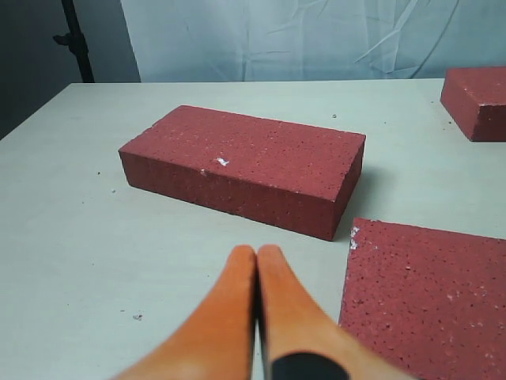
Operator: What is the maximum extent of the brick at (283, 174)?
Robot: 0.242 m.
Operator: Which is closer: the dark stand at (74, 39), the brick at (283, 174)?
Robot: The brick.
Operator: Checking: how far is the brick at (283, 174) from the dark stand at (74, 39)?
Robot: 0.548 m.
